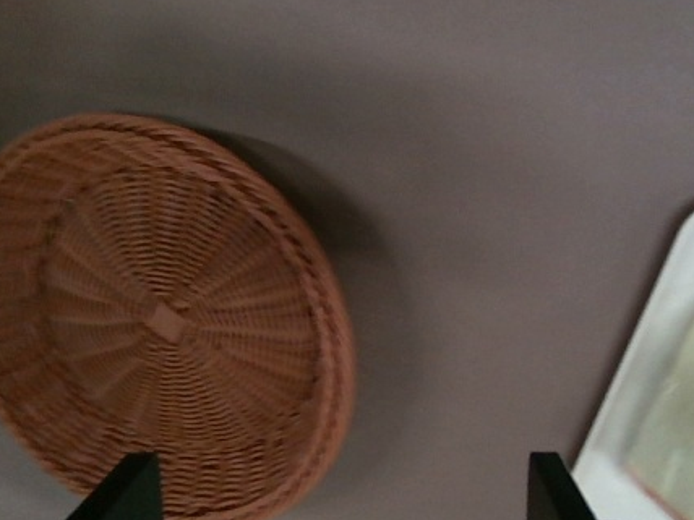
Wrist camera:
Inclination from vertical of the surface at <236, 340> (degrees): 88
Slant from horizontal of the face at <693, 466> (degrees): 84
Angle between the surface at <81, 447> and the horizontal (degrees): 57
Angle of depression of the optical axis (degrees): 65
